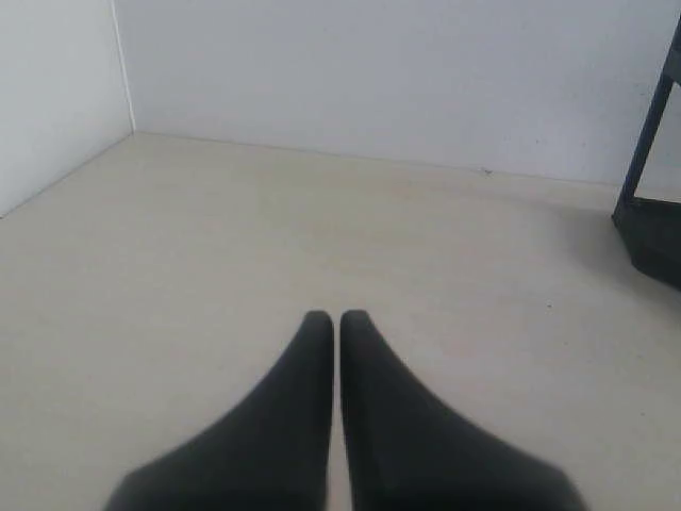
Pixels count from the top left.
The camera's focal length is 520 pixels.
| pixel (304, 118) depth from viewpoint (cm) | 71.7 |
| front-most of pixel (429, 415), the side wall at (52, 86) | pixel (429, 415) |
| pixel (55, 310) depth beyond pixel (128, 385) (cm) | 6.8 |
| pixel (411, 81) z-depth (cm) | 65.9 |
| estimated depth of pixel (650, 419) (cm) | 34.6 |
| 3D dist pixel (429, 415) to the side wall at (52, 86) (cm) | 67.7 |
| pixel (422, 330) distance from lens (cm) | 41.8 |
